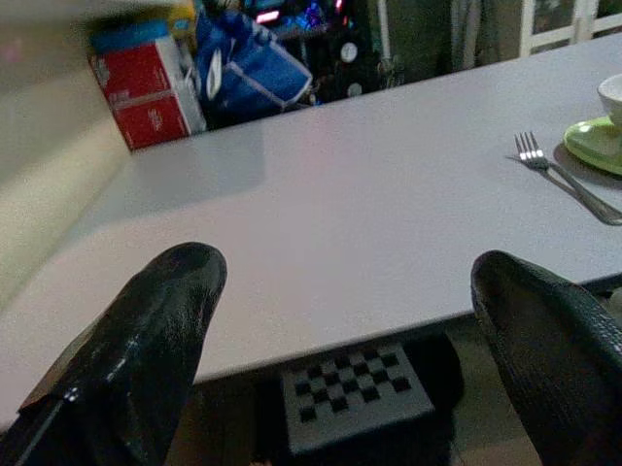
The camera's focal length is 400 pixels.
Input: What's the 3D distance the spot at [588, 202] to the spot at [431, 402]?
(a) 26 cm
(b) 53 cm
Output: b
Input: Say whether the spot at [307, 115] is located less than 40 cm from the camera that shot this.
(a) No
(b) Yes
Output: a
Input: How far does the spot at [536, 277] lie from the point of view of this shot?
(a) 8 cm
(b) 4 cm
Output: a
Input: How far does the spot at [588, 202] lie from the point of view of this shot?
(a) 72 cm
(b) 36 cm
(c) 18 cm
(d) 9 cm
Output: b
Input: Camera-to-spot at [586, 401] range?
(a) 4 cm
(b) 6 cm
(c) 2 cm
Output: b
